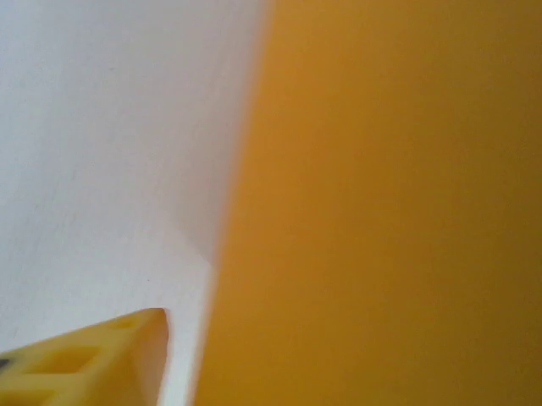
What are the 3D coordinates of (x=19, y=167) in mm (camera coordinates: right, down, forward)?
(-105, -15, 139)

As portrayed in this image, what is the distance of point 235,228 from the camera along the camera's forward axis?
0.152 metres

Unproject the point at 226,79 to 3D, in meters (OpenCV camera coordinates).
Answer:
(-0.018, -0.053, 0.141)

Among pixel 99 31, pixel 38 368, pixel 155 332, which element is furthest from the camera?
pixel 99 31

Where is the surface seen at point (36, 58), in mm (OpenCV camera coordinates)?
(-93, -58, 132)

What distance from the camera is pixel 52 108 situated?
0.446 ft

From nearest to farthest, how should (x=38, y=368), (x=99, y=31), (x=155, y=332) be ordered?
(x=38, y=368) → (x=155, y=332) → (x=99, y=31)

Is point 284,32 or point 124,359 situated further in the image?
point 284,32

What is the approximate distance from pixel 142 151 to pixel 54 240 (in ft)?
0.184

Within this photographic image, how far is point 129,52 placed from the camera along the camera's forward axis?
135 millimetres

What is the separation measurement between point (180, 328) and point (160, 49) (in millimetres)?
126

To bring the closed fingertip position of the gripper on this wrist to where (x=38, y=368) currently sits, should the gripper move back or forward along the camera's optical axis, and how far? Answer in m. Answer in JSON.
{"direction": "back", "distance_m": 0.029}

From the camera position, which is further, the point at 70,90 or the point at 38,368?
the point at 70,90

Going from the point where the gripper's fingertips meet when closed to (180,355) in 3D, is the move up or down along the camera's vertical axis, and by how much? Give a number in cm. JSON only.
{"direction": "down", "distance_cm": 4.0}

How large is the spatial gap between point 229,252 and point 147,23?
0.103 meters

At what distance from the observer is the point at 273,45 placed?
14.0 centimetres

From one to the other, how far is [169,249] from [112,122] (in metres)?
0.060

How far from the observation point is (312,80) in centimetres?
14.3

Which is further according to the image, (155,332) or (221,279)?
(221,279)

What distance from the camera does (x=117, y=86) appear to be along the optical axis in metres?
0.137

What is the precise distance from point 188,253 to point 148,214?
0.99 inches

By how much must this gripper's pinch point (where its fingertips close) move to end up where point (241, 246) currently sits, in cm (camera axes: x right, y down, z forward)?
(-1.4, -1.5, 6.0)

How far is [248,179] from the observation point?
14.9cm

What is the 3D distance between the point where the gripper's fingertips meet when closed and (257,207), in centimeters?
6.6

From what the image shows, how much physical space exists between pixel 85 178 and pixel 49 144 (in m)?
0.019

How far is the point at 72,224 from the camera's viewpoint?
0.145 m

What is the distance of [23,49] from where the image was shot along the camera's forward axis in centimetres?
13.1
